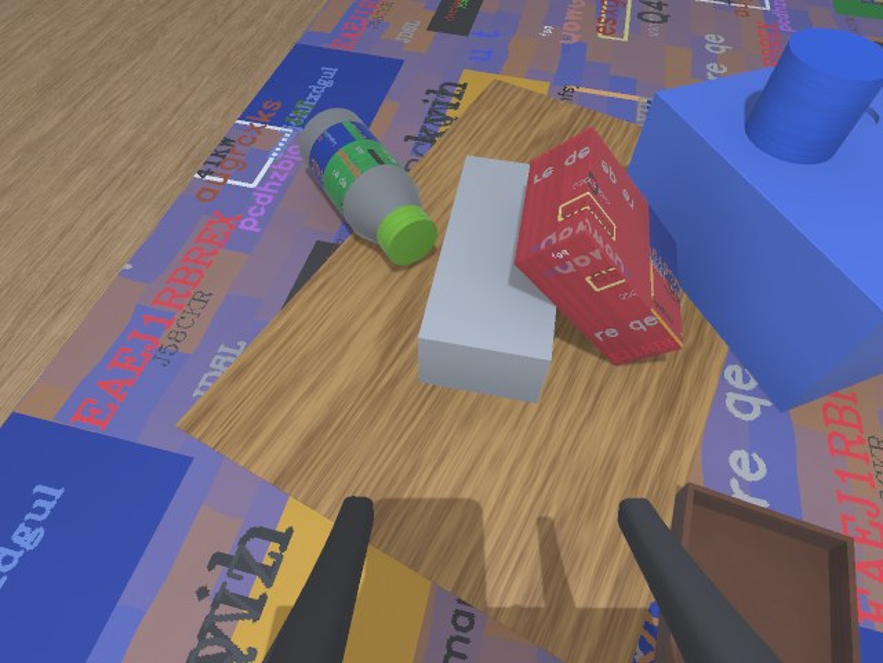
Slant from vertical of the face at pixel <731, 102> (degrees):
90
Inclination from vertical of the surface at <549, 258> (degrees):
0
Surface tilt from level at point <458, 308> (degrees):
0
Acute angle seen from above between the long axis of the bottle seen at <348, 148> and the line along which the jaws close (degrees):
58
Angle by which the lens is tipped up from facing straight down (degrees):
35
